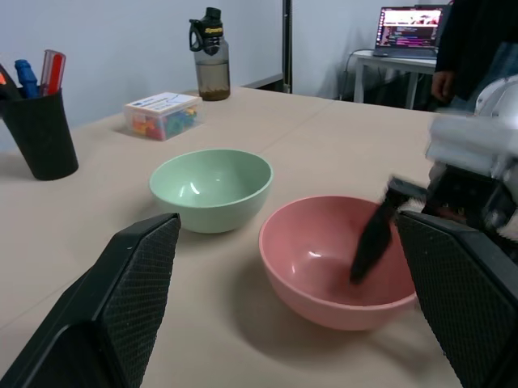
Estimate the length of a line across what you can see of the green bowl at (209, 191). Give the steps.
Real size ~ 12.1 cm
Edges: (151, 191), (267, 191)
Size in pixels = 267 - 151 = 116 px
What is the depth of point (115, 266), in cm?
6.6
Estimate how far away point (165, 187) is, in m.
0.360
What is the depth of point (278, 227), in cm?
27.9
